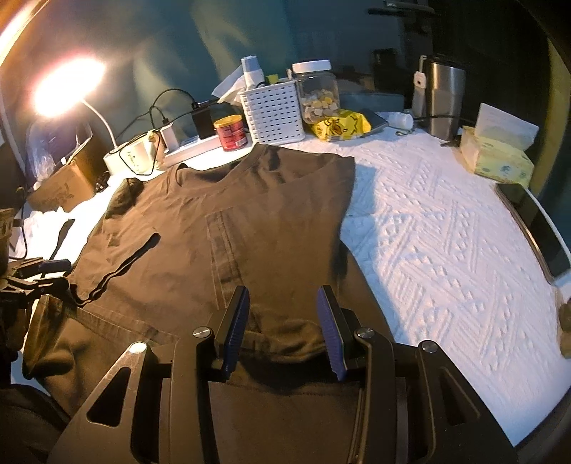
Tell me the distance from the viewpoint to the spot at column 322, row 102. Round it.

32 centimeters

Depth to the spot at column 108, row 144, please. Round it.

43 centimeters

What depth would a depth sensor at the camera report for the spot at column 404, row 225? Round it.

20 centimeters

